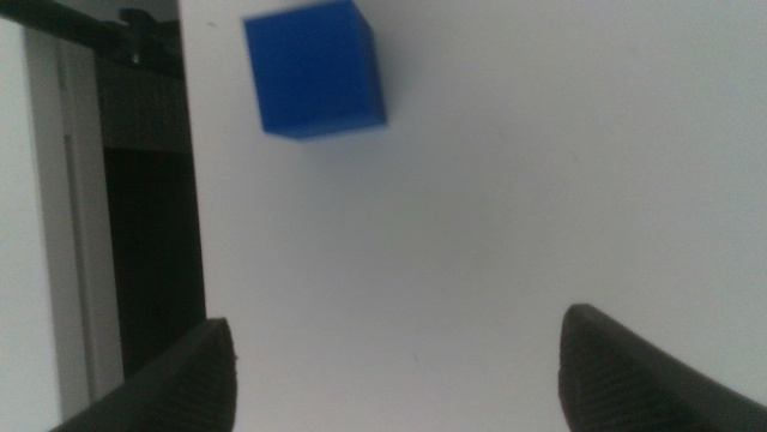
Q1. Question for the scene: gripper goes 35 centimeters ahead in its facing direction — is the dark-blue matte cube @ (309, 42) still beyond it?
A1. no

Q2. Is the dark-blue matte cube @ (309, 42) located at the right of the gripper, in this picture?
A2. no

